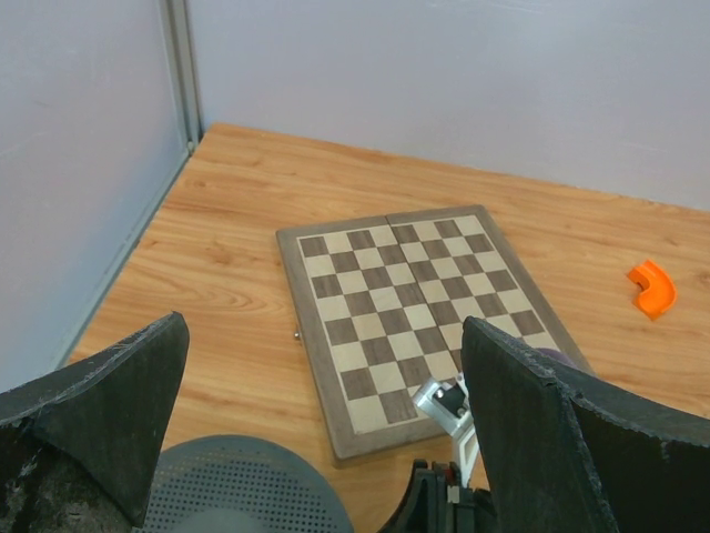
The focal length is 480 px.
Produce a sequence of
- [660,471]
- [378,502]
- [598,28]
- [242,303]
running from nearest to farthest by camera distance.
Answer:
[660,471], [378,502], [242,303], [598,28]

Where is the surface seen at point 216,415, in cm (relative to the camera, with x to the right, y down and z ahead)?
(-13.3, 14.3, 45.1)

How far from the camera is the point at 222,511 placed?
34.1 centimetres

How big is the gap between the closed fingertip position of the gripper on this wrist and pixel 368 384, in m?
0.332

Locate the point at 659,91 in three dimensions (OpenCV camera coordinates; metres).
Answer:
(0.394, -0.227, 0.643)

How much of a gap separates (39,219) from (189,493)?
0.291 metres

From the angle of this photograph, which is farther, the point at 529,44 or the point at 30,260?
the point at 529,44

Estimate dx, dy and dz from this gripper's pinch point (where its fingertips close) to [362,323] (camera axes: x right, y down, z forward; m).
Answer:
(0.017, 0.042, 0.363)

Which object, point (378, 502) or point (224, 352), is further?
point (224, 352)

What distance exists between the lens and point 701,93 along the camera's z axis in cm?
63.8

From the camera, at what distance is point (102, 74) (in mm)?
503

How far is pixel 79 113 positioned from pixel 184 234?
0.594 feet

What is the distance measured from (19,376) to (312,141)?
508 mm

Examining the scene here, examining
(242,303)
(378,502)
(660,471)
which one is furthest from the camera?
(242,303)

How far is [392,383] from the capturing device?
46.9cm

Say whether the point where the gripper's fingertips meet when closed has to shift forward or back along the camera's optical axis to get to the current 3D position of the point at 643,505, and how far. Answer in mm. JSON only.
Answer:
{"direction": "back", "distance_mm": 81}

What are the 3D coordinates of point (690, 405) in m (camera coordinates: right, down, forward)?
(0.358, 0.149, 0.528)

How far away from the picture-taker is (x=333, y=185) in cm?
69.3

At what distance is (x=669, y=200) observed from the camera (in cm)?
75.8

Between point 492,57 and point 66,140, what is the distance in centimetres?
51.9

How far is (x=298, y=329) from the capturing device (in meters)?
0.516

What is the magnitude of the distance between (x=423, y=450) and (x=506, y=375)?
0.370 metres

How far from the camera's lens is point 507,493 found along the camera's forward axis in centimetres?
11.3

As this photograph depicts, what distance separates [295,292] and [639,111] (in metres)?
0.524

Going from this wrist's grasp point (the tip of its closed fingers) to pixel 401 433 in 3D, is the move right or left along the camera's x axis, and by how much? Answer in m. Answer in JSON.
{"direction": "right", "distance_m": 0.051}

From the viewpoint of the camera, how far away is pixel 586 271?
64.1cm

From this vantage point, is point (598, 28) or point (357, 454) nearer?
point (357, 454)
